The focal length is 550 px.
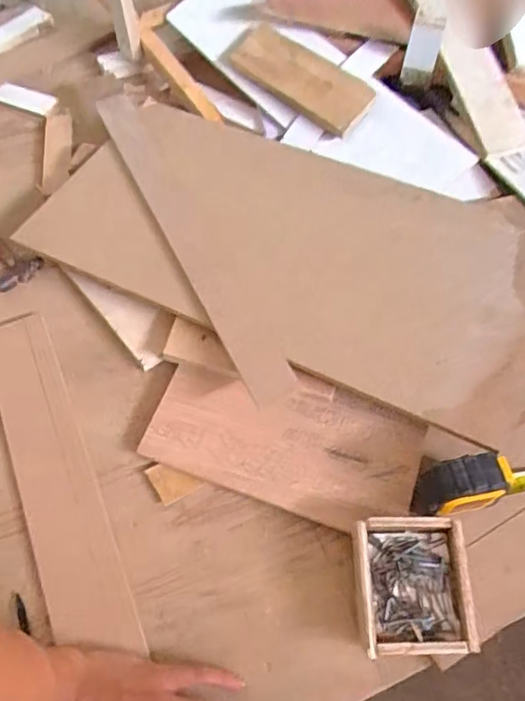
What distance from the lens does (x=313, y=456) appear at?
566mm

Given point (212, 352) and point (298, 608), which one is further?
point (212, 352)

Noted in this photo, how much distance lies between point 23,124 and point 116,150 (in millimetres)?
193

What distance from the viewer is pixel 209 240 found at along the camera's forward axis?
69.6cm

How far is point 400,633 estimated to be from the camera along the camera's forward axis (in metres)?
0.47

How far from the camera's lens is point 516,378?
0.56 m

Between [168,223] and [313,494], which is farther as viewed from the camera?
[168,223]

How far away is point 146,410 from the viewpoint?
60.0cm

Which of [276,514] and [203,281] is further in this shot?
[203,281]

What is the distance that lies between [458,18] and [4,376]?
76.8 cm

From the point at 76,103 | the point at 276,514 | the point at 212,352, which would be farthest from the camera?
the point at 76,103

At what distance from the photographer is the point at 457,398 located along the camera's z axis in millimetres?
549

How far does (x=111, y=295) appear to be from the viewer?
2.147ft

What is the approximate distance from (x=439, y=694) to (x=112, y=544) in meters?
0.90

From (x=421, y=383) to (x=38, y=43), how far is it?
85.1cm

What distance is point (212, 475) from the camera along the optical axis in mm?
565

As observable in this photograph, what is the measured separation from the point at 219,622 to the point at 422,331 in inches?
14.17

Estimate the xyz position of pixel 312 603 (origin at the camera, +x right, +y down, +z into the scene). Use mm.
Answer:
(47, 236, 512)

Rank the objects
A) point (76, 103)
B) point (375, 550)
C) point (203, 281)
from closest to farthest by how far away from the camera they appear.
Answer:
point (375, 550) < point (203, 281) < point (76, 103)

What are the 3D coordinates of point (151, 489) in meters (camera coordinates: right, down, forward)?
(-0.114, 0.142, 0.563)

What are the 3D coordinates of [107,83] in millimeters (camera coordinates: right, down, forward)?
(-230, -396, 816)

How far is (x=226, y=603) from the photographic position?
513 mm

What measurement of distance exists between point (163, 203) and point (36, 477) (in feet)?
1.17
